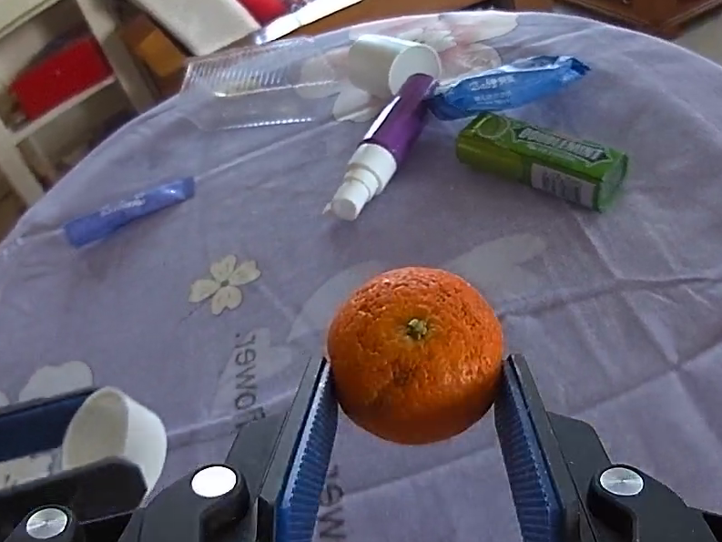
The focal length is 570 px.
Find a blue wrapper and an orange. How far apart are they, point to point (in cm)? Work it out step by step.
Blue wrapper: pixel (495, 90), depth ≈ 27.5 cm
Orange: pixel (414, 345), depth ≈ 11.1 cm
Gap in the image plane ≈ 10.6 cm
Depth gap = 27.5 − 11.1 = 16.4 cm
Straight-line distance = √(gap in the image plane² + depth gap²) = √(10.6² + 16.4²) = 19.5 cm
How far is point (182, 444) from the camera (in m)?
0.21
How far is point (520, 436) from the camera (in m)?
0.10
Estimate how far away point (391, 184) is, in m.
0.29
